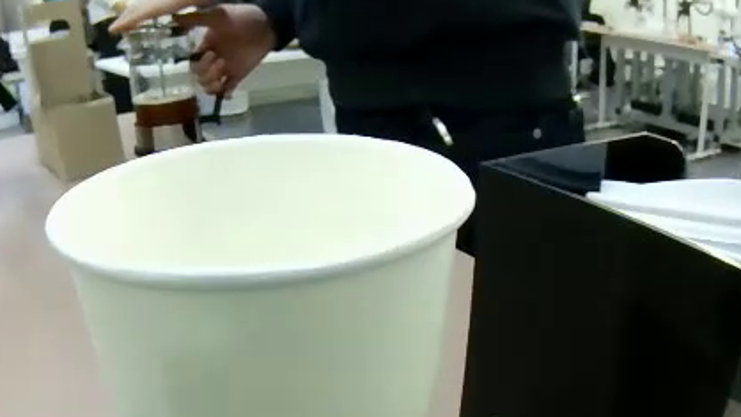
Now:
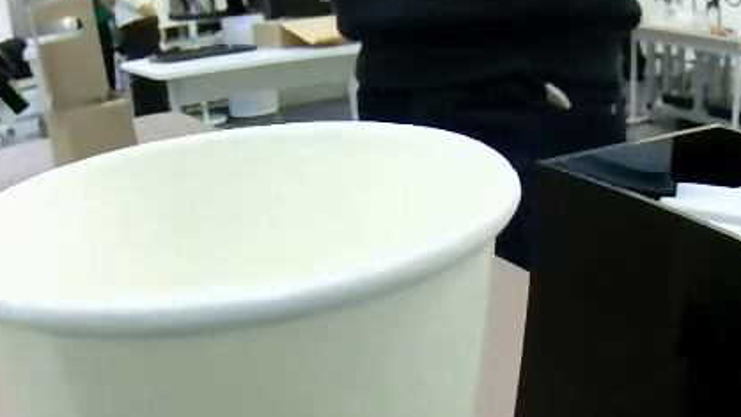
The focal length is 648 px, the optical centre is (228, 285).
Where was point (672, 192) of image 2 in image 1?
[597, 188]
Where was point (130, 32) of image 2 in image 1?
[103, 30]
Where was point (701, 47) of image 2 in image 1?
[670, 54]
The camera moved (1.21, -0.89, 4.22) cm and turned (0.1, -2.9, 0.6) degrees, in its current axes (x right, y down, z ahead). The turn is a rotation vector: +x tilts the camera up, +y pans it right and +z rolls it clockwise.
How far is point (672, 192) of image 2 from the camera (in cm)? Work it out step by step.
In image 1: (597, 188)
Lens distortion: too large to triangulate
Depth by eye: about 17.8 cm
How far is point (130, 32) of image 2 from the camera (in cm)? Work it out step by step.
In image 1: (103, 30)
Lens distortion: too large to triangulate
Depth by eye: about 428.8 cm
